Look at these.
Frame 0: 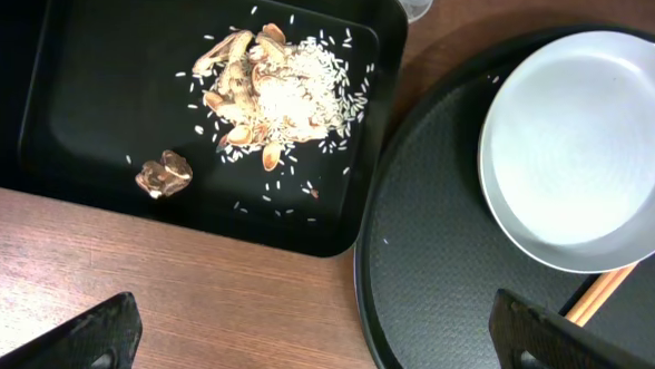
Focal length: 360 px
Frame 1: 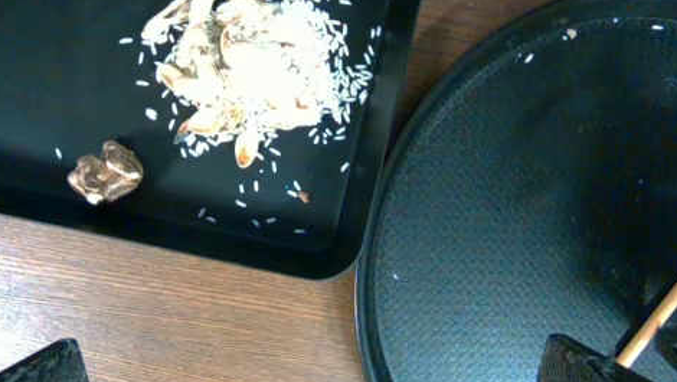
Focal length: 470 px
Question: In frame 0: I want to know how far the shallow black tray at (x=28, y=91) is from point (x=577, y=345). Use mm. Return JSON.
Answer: {"answer_mm": 340}

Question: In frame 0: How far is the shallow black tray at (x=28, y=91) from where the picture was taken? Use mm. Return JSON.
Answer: {"answer_mm": 257}

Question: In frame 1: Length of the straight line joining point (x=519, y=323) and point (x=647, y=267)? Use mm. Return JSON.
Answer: {"answer_mm": 93}

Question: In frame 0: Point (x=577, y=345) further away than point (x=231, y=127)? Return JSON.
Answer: {"answer": false}

